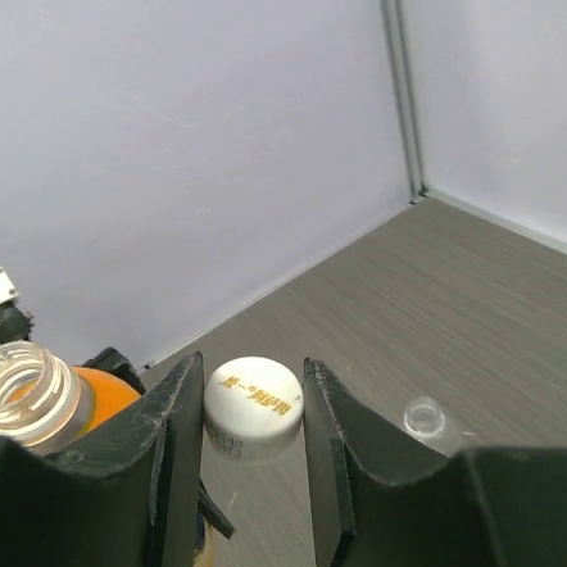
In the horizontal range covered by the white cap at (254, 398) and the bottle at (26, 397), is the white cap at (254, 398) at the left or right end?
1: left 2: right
2
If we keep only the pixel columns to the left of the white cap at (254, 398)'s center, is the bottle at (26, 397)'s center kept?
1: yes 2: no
1
